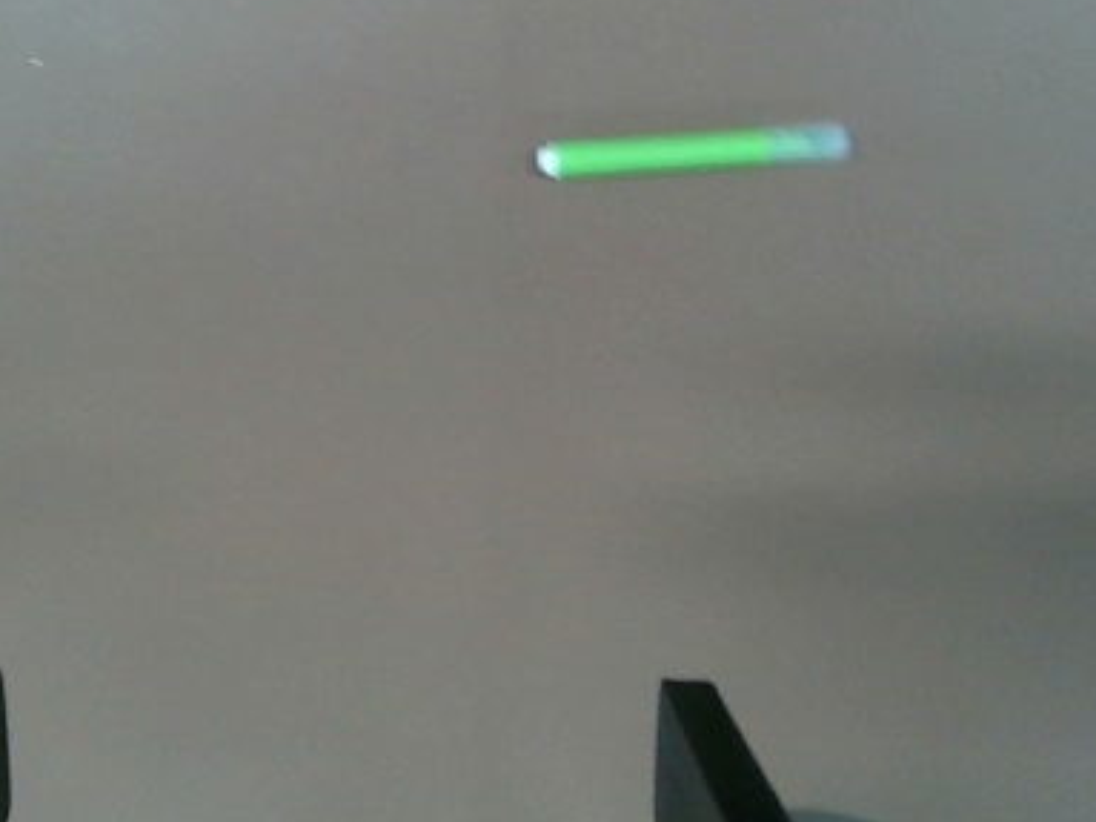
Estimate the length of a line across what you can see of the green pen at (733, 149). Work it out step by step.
Physical size: about 13.8 cm
Edges: (536, 163), (850, 141)
Apparent size = sqrt((850 - 536)^2 + (163 - 141)^2) = 315 px
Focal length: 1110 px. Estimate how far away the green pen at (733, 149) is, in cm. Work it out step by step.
Depth = focal length * physical size / apparent size = 1110 * 13.8 / 315 = 48.6 cm
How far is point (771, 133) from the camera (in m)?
0.49
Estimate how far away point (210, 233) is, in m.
0.53
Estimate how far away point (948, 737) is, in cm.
53.8
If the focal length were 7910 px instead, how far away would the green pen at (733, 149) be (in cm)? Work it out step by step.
Depth = focal length * physical size / apparent size = 7910 * 13.8 / 315 = 346.5 cm
